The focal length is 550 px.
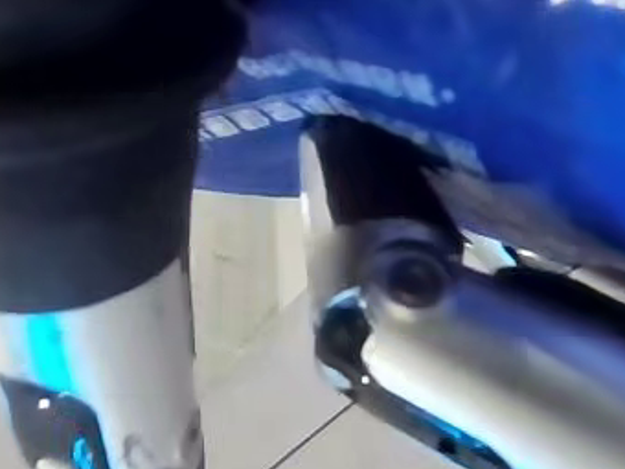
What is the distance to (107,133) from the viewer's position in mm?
66

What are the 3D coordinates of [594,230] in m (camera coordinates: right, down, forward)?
(0.030, -0.001, 0.063)

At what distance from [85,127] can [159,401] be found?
0.047 meters

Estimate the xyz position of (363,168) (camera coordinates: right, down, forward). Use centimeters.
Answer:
(0.7, -1.0, 8.4)

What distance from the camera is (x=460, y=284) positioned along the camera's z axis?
0.087 m

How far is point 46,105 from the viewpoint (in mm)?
61

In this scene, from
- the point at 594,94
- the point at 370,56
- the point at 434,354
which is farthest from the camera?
the point at 434,354

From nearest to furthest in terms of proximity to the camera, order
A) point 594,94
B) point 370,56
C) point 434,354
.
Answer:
point 594,94 < point 370,56 < point 434,354

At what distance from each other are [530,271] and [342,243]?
0.030 meters

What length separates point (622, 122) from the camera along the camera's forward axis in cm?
5.2

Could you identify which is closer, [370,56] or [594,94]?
[594,94]

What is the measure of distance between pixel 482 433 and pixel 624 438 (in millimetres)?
19

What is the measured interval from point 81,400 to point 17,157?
1.60 inches

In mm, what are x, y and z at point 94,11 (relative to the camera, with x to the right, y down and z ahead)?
(-25, -26, 61)

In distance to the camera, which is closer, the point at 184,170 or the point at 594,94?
the point at 594,94

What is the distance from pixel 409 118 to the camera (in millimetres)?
77

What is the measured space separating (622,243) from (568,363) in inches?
1.38

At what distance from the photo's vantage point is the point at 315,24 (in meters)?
0.075

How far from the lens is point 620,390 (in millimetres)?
87

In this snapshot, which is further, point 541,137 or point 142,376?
point 142,376

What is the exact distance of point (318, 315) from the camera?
0.282 feet

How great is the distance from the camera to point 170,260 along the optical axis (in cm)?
8.4

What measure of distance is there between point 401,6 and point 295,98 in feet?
0.089
